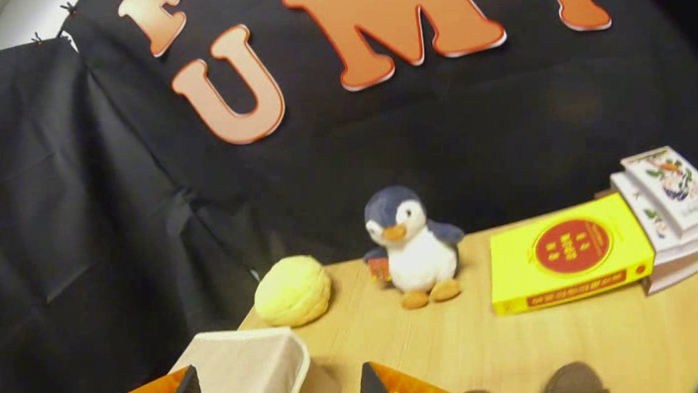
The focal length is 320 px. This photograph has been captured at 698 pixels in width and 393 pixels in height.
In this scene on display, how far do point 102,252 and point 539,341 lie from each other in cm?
104.5

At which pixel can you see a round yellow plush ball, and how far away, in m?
(292, 290), 0.570 m

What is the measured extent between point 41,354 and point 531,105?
1.32 meters

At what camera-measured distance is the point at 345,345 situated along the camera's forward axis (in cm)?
47.8

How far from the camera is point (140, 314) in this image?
0.76 m

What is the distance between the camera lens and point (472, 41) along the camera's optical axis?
0.55 m

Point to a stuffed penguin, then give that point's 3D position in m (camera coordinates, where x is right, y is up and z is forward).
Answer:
[415,247], at (0.106, -0.088, 0.496)

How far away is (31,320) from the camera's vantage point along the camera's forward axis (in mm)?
458

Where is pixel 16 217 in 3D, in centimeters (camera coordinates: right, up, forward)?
(-86.9, -2.5, 52.5)

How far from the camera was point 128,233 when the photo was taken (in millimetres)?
837

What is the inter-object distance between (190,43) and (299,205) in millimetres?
622

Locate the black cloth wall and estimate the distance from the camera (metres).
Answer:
[0,233], 0.467 metres

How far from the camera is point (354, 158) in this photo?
2.597ft

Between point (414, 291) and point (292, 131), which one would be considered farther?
point (292, 131)

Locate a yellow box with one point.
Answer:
(569, 265)

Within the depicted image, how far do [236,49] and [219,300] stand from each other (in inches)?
36.24

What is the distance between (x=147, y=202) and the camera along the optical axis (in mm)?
919

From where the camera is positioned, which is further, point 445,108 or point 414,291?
point 445,108

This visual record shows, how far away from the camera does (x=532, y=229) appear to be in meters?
0.47

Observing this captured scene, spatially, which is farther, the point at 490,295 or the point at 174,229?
the point at 174,229

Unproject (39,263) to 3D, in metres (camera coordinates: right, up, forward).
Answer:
(-0.798, -0.174, 0.545)

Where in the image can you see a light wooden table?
(654,343)
